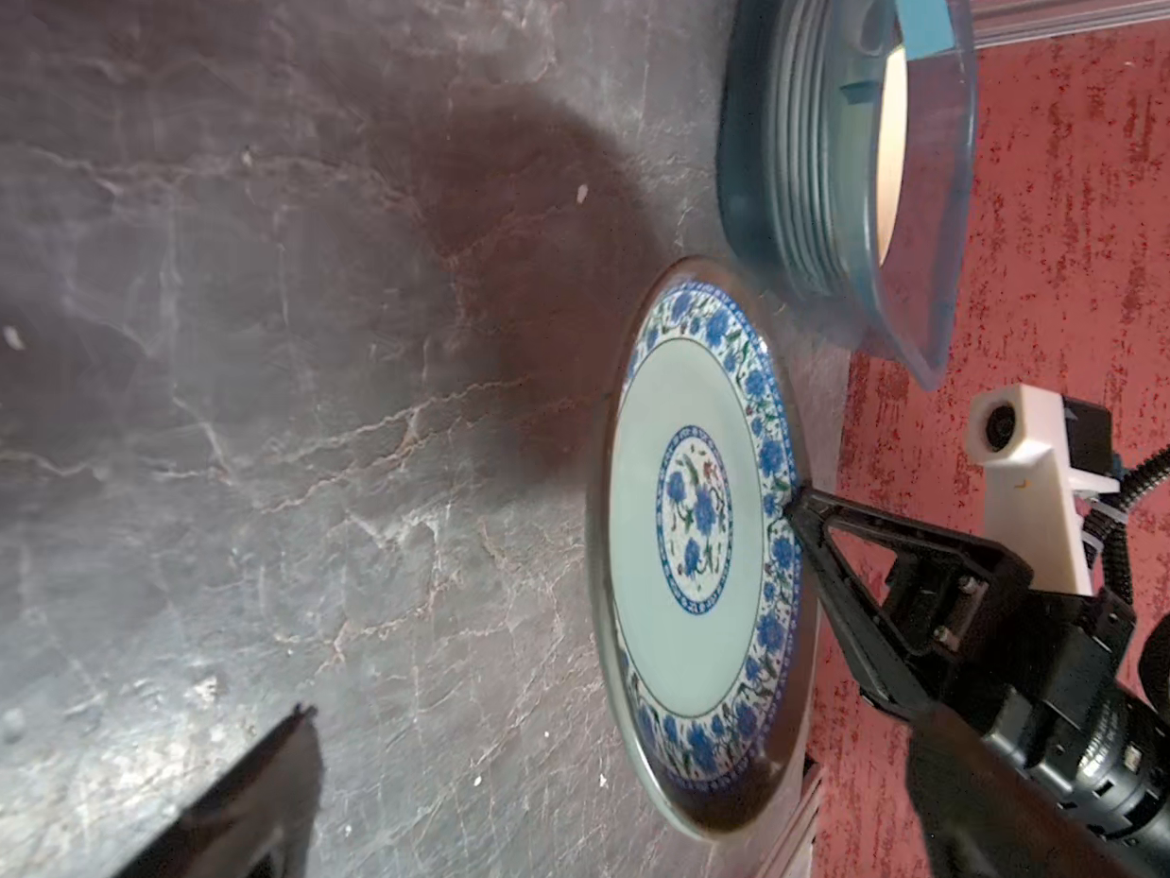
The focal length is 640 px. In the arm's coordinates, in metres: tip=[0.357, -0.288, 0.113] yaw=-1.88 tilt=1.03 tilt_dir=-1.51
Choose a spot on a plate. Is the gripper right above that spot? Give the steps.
Plate: pixel (707, 615)
Spot straight below the gripper: (238, 578)
Offset right in the picture ≈ 0.101 m
Offset up in the picture ≈ -0.033 m
Picture right, in the arm's axes = (cos(yaw), sin(yaw)) = (cos(-1.88), sin(-1.88)) = (-0.304, -0.953)
Picture up, in the arm's axes = (-sin(yaw), cos(yaw)) = (0.953, -0.304)
Move = offset right × picture right + offset up × picture up = 0.101 × (-0.304, -0.953) + (-0.033) × (0.953, -0.304) = (-0.062, -0.086) m
Goal = tip + move = (0.357, -0.288) + (-0.062, -0.086) = (0.295, -0.374) m
Distance to move = √((-0.062)² + (-0.086)²) = 0.106 m
Lined up (within 0.02 m)? 0.106 ≥ 0.02, so no
